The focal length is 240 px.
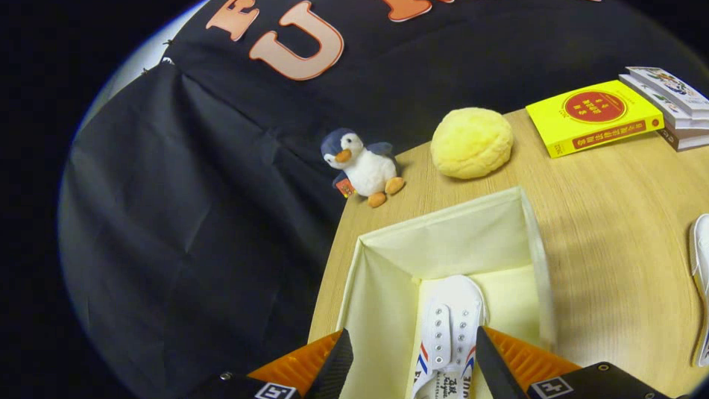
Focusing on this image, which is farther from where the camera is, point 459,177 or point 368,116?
point 368,116

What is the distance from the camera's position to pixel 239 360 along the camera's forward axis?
2.048 ft

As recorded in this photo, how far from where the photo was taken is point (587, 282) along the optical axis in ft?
0.574

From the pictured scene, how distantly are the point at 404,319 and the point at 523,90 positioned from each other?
0.717 meters

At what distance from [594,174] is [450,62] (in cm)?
50.5

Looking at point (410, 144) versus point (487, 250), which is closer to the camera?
point (487, 250)

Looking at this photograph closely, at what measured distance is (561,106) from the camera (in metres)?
0.347

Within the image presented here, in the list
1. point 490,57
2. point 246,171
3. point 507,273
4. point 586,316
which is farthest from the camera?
point 246,171

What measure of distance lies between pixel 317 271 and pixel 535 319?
36.97 inches

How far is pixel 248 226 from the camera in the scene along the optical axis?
91.3cm

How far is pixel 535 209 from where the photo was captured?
1.004 ft

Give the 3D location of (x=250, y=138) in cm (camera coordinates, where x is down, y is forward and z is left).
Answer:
(-30.9, 96.3, 45.4)

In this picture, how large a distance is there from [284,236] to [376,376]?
2.779 feet

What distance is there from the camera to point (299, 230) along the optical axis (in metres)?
1.032

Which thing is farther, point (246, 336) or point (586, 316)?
point (246, 336)

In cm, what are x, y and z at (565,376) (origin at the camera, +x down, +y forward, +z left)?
(7.6, 4.1, -7.7)

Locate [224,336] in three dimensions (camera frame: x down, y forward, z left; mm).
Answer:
(505, 644, 502)

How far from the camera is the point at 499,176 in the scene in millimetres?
410

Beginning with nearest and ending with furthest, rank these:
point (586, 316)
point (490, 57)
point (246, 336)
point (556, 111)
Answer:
point (586, 316) → point (556, 111) → point (490, 57) → point (246, 336)

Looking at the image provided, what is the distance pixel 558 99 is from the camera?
36.4 cm

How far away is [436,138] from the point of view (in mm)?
461

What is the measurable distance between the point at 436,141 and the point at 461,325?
0.381m

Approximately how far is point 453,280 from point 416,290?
6.8 cm
